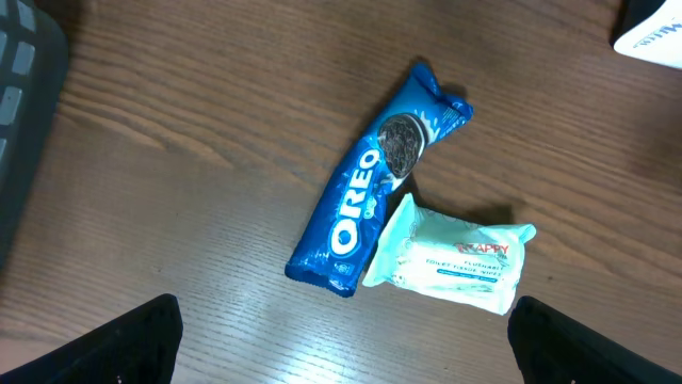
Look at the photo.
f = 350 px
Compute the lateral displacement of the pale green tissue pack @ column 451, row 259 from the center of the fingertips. Right: 8.2 centimeters.
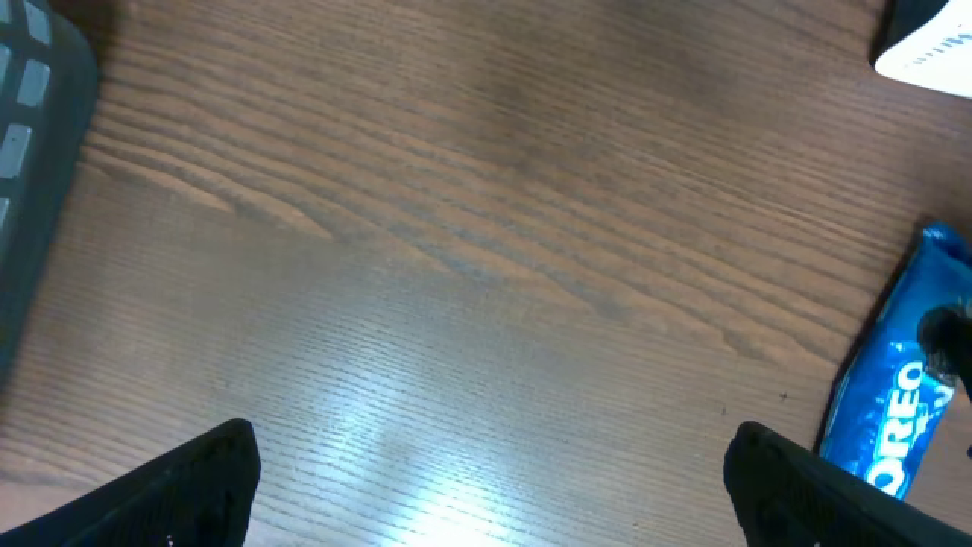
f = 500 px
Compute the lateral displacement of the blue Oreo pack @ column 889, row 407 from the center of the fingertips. Right: 23.5 centimeters.
